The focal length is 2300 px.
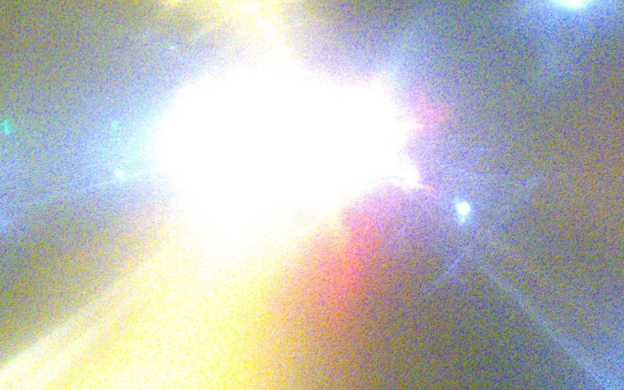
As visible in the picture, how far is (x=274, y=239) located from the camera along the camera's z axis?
37462 millimetres

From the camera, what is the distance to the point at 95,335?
1577 centimetres

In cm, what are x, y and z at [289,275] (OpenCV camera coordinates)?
(-37, 129, 3730)

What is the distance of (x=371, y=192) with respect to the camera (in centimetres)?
3726

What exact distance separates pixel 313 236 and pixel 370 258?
1.00 metres

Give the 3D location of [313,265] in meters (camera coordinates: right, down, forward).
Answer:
(0.02, 1.13, 37.39)

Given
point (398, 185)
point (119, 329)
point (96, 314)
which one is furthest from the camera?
point (398, 185)

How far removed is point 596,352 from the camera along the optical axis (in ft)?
50.9

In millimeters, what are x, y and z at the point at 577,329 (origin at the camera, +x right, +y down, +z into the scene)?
(1943, 983, 16879)

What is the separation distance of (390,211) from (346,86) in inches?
84.0

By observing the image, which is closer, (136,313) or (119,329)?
(119,329)

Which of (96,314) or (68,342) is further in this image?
(96,314)

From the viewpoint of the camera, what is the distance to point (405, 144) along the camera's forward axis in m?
37.3

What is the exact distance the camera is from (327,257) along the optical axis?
3741 centimetres

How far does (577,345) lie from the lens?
16125 mm

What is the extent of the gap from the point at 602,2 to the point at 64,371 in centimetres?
1569

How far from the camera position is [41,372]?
13.8m

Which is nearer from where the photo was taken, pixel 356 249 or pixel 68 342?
pixel 68 342

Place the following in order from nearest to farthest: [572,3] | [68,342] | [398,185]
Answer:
[68,342]
[572,3]
[398,185]

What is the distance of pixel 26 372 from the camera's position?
1387cm

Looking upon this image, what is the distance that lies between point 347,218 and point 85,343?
21.7 metres

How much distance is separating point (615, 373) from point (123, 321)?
4.65 meters

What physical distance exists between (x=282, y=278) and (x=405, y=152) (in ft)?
9.30
